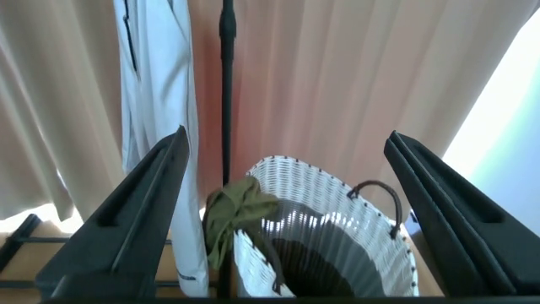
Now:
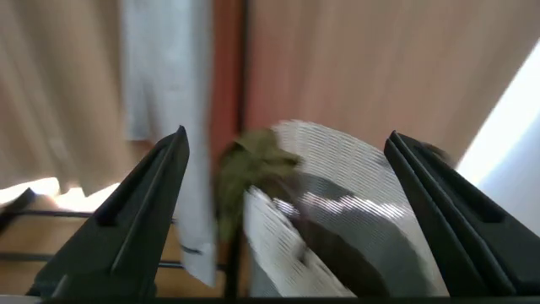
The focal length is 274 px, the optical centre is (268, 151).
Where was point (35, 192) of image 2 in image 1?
[39, 218]
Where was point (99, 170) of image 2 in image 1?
[99, 196]
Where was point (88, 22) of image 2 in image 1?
[88, 74]
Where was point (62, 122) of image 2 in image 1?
[63, 156]
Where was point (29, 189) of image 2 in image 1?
[33, 216]
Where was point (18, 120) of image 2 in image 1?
[24, 158]
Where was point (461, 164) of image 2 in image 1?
hidden
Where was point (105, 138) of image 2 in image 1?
[104, 169]
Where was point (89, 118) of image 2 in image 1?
[89, 153]
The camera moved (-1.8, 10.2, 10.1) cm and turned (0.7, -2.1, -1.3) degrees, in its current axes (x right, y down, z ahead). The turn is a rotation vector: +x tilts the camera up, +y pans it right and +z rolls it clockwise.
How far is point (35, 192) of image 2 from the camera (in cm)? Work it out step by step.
In image 1: (39, 218)
Lens distortion: small
Corrected for the turn = (39, 218) rotated by (-0.7, 2.1, 1.3) degrees = (53, 215)
Disparity in y = 215 - 192 = 23 px
Pixels from centre = 215 - 151 = 64 px
Depth = (focal length · move down - pixels from centre · move ahead) / disparity = (274 · 10.2 - 64 · 10.1) / 23 = (2794.8 - 646.4) / 23 = 2148.4 / 23 = 93.4 cm
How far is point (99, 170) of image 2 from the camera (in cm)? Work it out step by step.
In image 1: (99, 196)
Lens distortion: small
Corrected for the turn = (99, 196) rotated by (-0.7, 2.1, 1.3) degrees = (111, 195)
Disparity in y = 195 - 170 = 25 px
Pixels from centre = 195 - 151 = 44 px
Depth = (focal length · move down - pixels from centre · move ahead) / disparity = (274 · 10.2 - 44 · 10.1) / 25 = (2794.8 - 444.4) / 25 = 2350.4 / 25 = 94.0 cm
